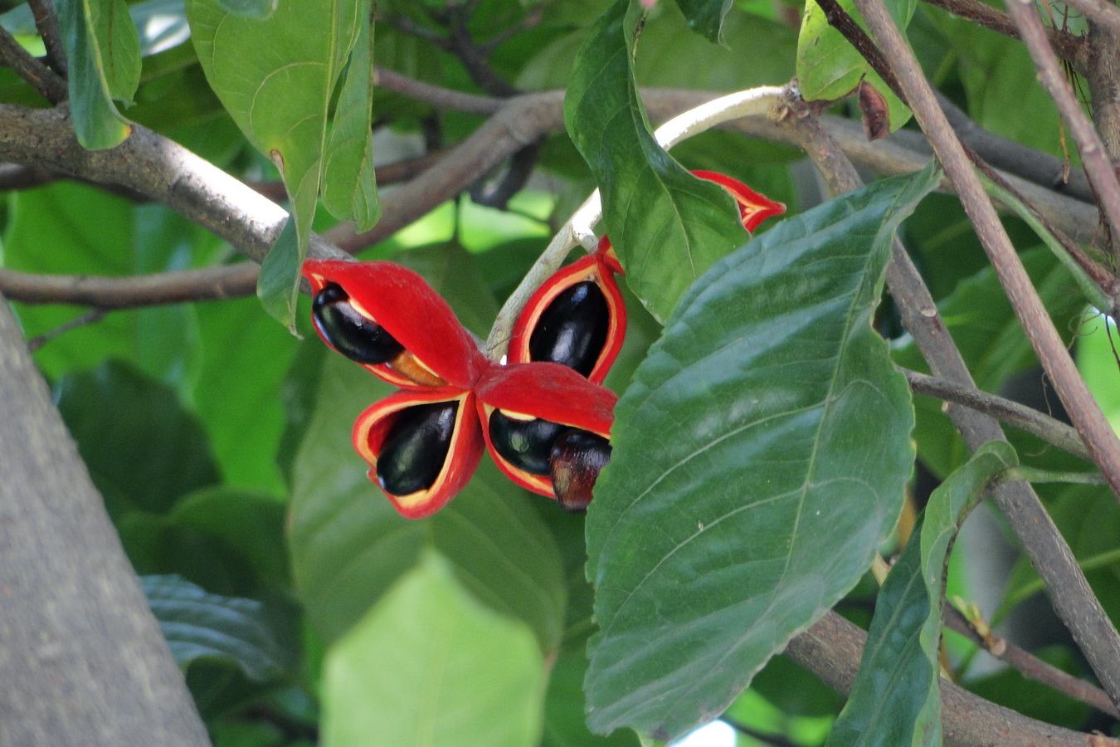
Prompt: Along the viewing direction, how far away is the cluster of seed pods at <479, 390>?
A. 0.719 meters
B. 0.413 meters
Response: B. 0.413 meters

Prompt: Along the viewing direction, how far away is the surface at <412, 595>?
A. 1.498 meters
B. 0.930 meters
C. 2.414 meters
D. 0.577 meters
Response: D. 0.577 meters

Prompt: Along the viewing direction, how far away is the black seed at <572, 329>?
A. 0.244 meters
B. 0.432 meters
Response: B. 0.432 meters

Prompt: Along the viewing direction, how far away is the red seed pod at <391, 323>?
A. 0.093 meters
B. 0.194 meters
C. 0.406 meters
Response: C. 0.406 meters

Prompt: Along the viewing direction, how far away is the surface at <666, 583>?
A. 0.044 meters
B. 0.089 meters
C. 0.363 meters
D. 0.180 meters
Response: C. 0.363 meters

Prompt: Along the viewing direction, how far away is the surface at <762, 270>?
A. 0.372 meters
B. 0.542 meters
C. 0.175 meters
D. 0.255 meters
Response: A. 0.372 meters

